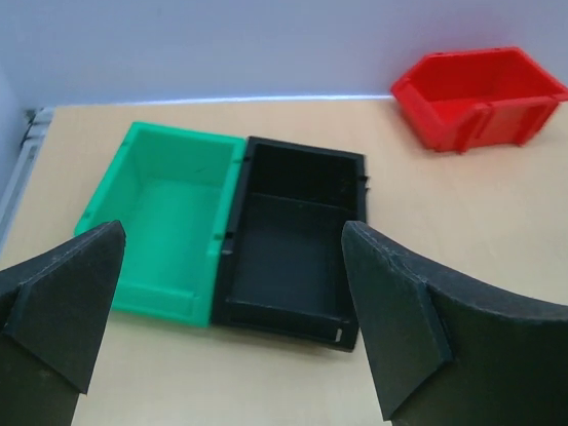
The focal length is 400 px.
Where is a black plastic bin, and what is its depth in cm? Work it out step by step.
Position in the image: (280, 277)
Edge pixels: (282, 334), (313, 148)
Apparent size = √((313 - 282)² + (334 - 148)²) = 189 px
Real size ≈ 17.6 cm
Depth = focal length · real size / apparent size = 400 · 17.6 / 189 = 37.2 cm
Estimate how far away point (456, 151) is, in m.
0.519
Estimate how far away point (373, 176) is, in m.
0.487
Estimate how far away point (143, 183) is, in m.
0.447
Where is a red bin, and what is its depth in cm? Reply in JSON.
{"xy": [463, 100], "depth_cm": 59.2}
